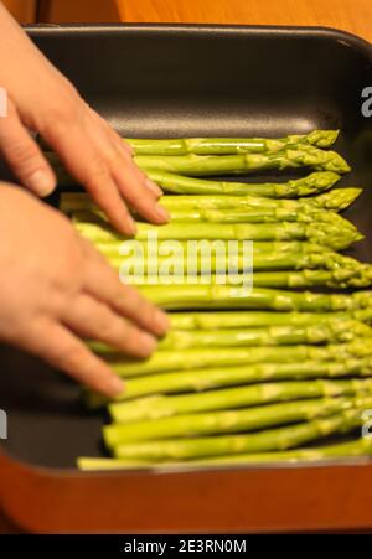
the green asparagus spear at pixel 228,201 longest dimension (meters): 0.195
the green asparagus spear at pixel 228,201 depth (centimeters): 71.1
